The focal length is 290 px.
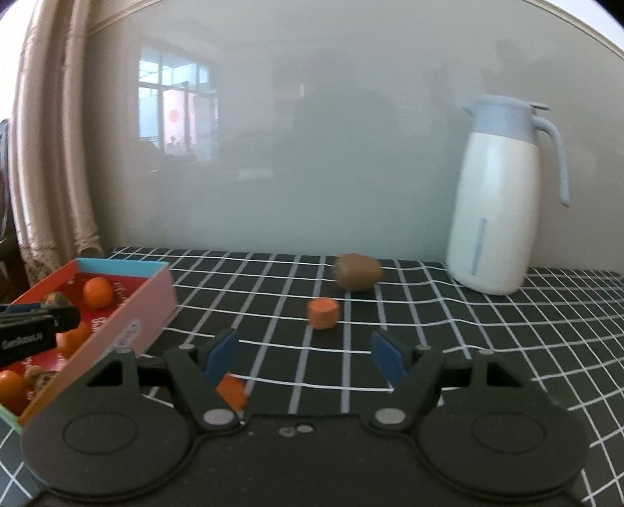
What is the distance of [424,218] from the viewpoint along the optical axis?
0.441m

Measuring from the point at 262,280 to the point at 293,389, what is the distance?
0.634 feet

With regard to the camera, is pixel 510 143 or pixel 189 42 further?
pixel 189 42

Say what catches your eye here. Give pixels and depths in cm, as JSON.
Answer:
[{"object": "kiwi", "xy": [359, 272], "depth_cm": 34.0}, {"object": "jug", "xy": [495, 218], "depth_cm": 30.3}, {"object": "table", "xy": [507, 332], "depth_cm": 26.8}, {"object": "small cut chunk", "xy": [322, 313], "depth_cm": 28.5}, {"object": "box", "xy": [129, 324], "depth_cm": 22.2}, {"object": "wall", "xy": [312, 156], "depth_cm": 43.5}]

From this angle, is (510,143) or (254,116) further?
(254,116)

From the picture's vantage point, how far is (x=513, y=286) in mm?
328

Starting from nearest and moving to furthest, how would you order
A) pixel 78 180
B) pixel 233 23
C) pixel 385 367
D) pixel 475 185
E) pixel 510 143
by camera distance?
pixel 385 367
pixel 510 143
pixel 475 185
pixel 233 23
pixel 78 180

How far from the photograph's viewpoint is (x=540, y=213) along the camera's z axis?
0.394 metres

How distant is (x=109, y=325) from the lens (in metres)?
0.193

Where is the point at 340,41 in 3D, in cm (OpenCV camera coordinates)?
(5.3, -35.0, 35.4)

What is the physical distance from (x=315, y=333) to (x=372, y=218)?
24.1 cm

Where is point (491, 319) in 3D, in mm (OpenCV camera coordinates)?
(220, 63, 291)

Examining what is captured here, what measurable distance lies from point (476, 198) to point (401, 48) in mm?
263

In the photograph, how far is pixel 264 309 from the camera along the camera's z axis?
0.327m

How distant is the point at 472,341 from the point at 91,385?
30.6 centimetres

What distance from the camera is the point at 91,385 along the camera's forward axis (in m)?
0.061

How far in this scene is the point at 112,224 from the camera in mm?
542

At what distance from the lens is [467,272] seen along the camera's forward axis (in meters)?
0.349
